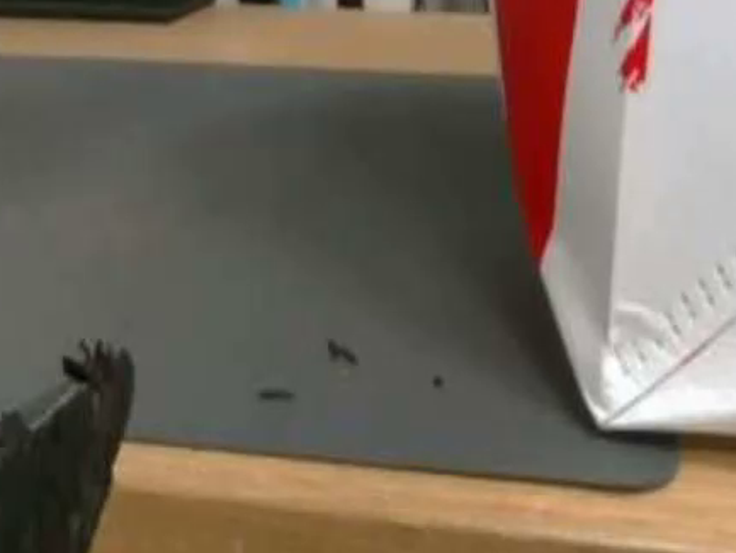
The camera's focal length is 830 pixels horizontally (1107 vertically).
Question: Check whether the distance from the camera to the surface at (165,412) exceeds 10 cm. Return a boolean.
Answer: True

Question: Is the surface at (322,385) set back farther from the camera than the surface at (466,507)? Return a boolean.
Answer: True

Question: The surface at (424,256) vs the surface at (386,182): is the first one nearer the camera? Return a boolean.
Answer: True

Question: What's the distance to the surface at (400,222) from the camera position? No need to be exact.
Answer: 38 cm

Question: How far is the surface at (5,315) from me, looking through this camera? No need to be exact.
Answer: 32 cm

